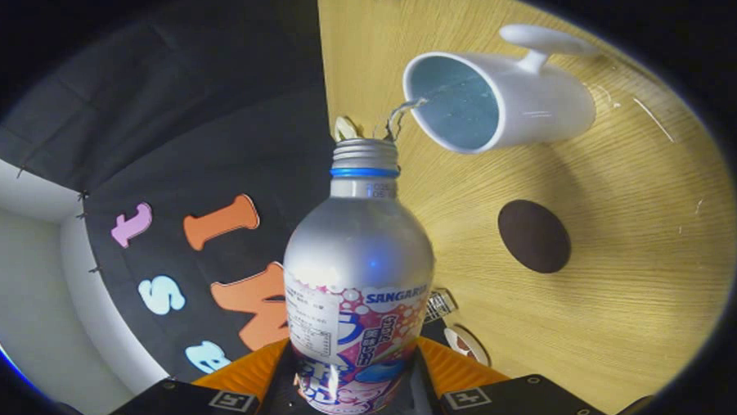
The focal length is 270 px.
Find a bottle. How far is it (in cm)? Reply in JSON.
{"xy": [358, 254], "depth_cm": 9.1}
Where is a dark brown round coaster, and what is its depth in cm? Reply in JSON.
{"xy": [533, 232], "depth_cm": 18.1}
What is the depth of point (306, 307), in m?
0.10
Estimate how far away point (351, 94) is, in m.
0.38
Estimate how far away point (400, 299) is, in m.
0.10
